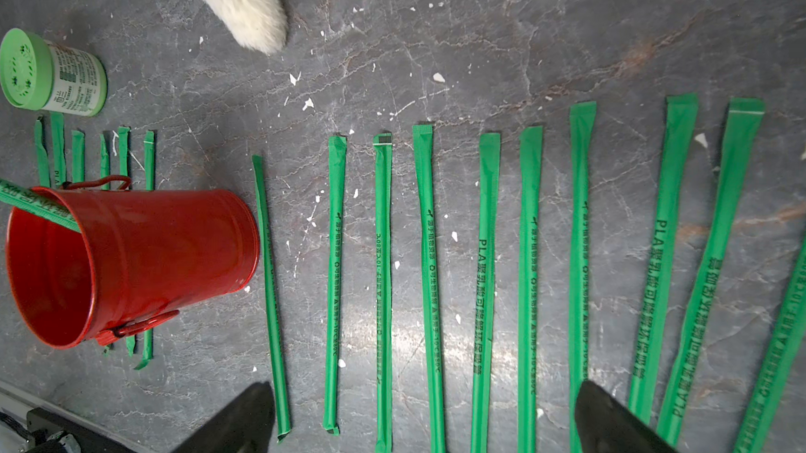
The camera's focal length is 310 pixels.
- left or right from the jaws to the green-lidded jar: left
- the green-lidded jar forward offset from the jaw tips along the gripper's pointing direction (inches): 10.1
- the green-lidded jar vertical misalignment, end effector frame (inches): up 2.4
